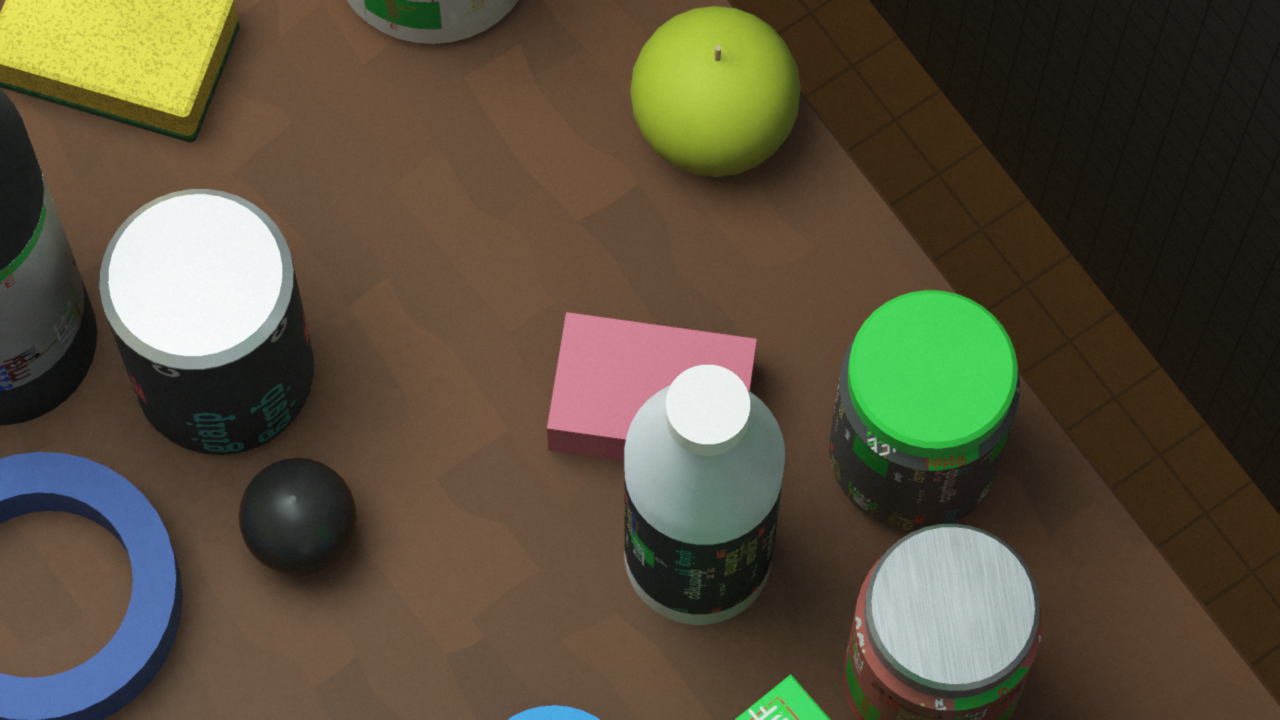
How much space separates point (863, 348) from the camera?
1.415 meters

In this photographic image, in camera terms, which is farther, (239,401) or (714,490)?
(239,401)

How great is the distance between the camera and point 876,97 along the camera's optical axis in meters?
2.488

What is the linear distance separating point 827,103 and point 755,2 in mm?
88

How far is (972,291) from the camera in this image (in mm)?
2441

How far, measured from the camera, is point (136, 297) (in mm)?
1412

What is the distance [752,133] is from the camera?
1503mm

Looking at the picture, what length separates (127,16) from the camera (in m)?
1.541

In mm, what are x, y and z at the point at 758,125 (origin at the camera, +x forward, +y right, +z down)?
(1502, 48, -95)

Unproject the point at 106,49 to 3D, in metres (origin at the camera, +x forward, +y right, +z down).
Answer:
(1.536, -0.220, -0.128)

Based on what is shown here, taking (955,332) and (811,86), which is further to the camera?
(811,86)

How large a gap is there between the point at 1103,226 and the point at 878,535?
0.906 metres

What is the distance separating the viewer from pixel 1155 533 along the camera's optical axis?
2.384 metres

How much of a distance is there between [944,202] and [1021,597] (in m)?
1.104

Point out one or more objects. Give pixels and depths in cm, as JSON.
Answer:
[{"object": "ball", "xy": [297, 516], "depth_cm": 145.0}]

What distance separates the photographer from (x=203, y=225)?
4.667 feet

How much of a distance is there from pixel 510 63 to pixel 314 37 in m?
0.084

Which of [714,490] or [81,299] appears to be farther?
[81,299]
